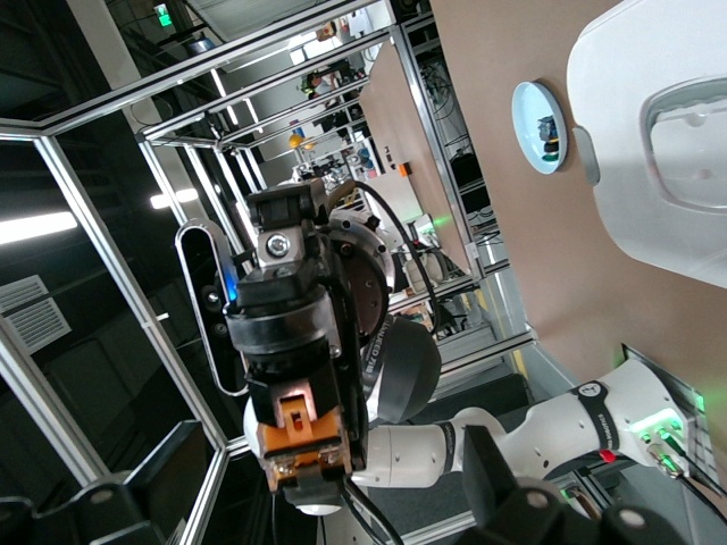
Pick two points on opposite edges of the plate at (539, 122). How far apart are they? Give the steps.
Physical size ≈ 17.7 cm
Edge pixels: (526, 82), (553, 171)
Apparent size = sqrt((553 - 526)^2 + (171 - 82)^2) = 93 px
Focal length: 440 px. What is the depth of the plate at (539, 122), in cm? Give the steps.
Distance from the camera = focal length * physical size / apparent size = 440 * 17.7 / 93 = 83.7 cm
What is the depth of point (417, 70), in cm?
193.5
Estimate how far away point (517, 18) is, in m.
0.803
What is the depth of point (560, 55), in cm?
71.5
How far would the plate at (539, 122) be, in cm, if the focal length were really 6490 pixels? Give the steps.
Distance from the camera = focal length * physical size / apparent size = 6490 * 17.7 / 93 = 1235.2 cm
